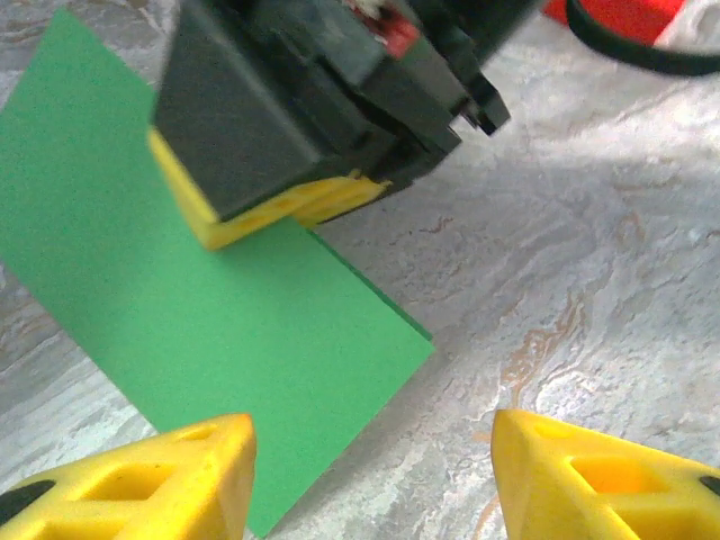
planar fingertip move to the red block = 132 mm right and 89 mm up.
the green paper sheet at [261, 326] side relative to gripper (left/right) = Left.
